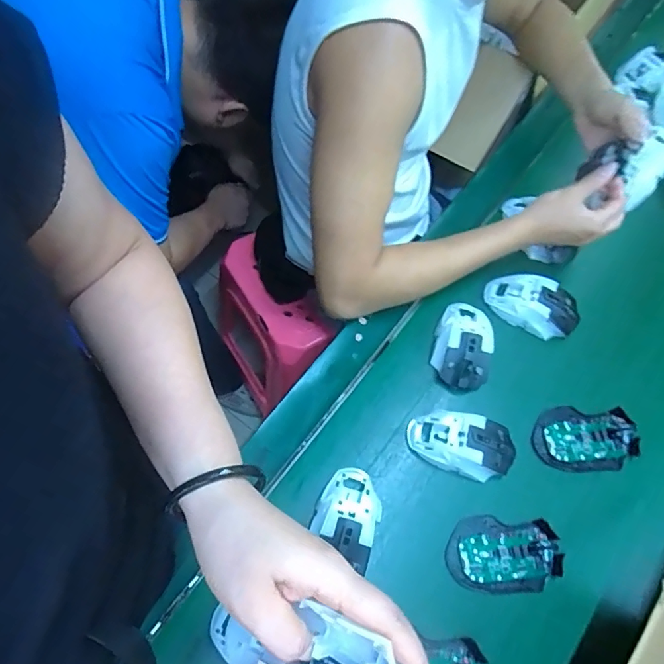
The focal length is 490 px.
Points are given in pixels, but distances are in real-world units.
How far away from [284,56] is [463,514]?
0.533 metres

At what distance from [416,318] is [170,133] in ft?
1.422

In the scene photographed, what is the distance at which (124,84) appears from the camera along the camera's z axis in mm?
647

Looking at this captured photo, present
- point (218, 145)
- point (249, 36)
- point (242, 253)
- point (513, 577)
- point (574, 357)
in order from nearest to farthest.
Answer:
1. point (513, 577)
2. point (574, 357)
3. point (249, 36)
4. point (242, 253)
5. point (218, 145)

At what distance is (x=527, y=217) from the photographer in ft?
1.921

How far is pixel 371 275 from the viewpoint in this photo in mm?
558

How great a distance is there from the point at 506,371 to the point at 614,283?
20.4 centimetres

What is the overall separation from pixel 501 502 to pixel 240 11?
77.8 centimetres

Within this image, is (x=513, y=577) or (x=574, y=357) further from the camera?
(x=574, y=357)

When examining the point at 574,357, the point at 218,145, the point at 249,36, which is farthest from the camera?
the point at 218,145

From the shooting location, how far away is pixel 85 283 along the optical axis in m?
0.297

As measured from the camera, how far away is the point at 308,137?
57.3 centimetres

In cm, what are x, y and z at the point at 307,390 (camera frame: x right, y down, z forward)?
(-3.0, 7.2, 58.0)

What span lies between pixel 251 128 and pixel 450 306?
673 millimetres

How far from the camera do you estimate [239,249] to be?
979 millimetres

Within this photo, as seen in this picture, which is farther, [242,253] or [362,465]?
[242,253]

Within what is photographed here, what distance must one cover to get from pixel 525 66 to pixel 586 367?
49.8cm

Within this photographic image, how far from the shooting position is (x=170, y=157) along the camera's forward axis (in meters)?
0.723

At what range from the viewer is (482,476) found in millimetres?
536

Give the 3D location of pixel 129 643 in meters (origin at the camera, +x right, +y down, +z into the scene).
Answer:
(-0.137, 0.211, 0.310)

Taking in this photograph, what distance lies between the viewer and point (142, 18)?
0.678 metres

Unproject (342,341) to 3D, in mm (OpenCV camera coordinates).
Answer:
(12, 13, 609)

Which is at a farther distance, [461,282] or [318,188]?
[461,282]
